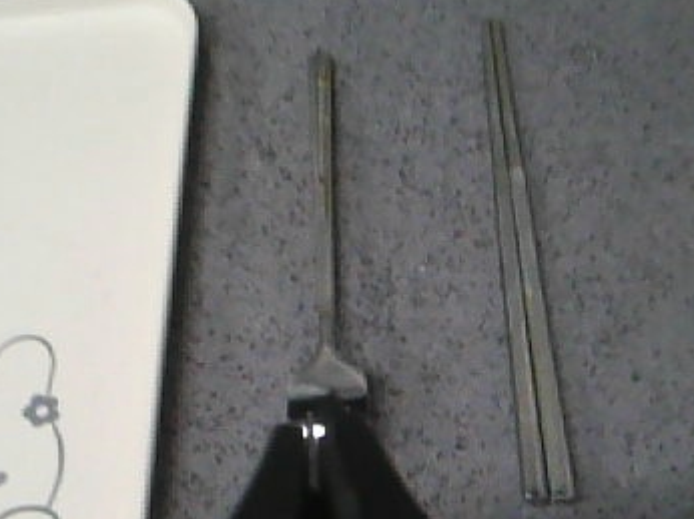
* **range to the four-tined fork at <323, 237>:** 13.1 in
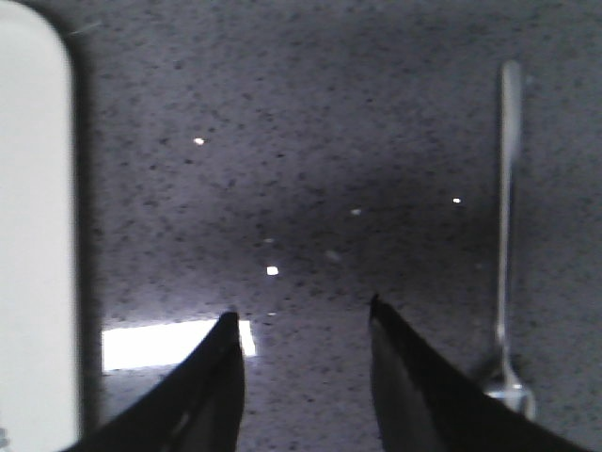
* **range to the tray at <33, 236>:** 8.0 in
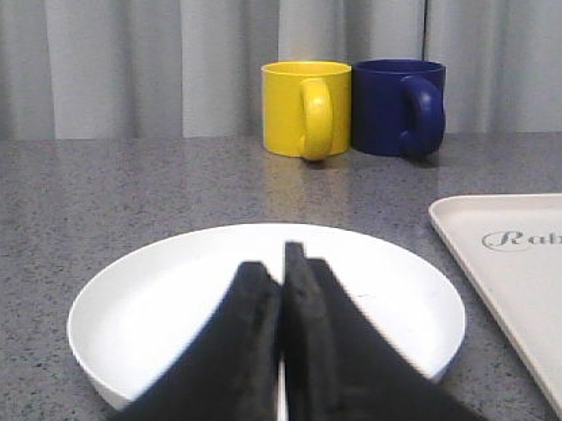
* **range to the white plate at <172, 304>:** 14.3 in
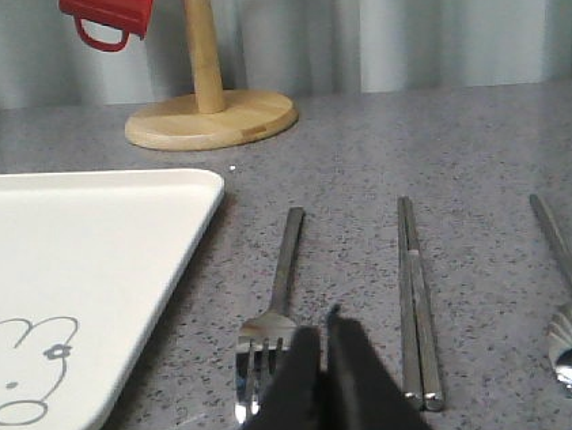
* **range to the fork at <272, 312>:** 12.0 in
